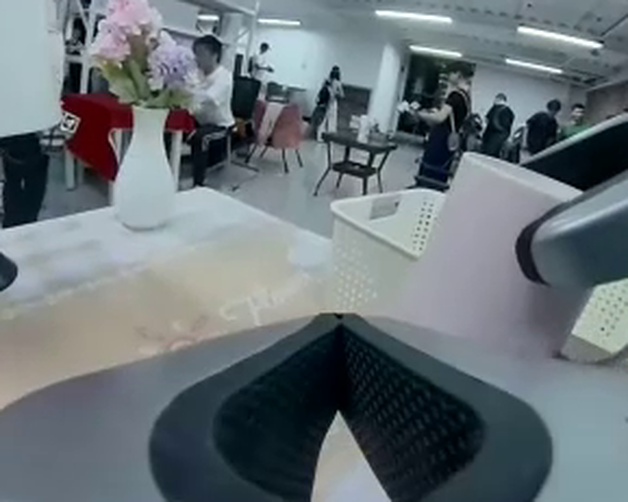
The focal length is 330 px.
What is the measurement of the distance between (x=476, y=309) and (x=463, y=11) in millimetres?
5223

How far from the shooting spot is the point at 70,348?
299mm

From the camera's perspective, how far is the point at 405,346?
97 millimetres

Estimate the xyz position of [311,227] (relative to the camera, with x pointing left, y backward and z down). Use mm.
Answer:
(18, -2589, -182)

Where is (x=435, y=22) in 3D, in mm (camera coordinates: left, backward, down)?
(-1798, -3804, -3251)

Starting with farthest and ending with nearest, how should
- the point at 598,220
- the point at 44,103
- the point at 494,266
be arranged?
the point at 44,103 → the point at 494,266 → the point at 598,220

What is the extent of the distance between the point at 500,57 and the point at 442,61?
2.952 ft

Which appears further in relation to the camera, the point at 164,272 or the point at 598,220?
the point at 164,272

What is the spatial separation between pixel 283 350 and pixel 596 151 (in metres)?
0.190

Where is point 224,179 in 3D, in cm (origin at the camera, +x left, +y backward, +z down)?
(89.0, -315.6, -68.2)

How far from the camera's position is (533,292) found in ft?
0.358

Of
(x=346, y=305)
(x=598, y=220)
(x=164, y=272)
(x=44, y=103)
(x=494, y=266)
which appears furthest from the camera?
(x=164, y=272)

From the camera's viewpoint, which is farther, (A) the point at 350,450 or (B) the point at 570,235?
(A) the point at 350,450

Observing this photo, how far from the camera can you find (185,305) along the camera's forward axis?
15.76 inches

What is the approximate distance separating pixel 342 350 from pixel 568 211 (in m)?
0.088

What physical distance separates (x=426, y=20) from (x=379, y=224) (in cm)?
491.3

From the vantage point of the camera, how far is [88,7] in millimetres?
1955

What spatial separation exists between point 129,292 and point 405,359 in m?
0.398

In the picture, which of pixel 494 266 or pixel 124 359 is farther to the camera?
pixel 124 359

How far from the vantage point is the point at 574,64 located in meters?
3.443

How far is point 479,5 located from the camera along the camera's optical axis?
333.1 centimetres

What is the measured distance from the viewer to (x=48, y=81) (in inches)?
10.34

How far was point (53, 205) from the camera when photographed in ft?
6.541
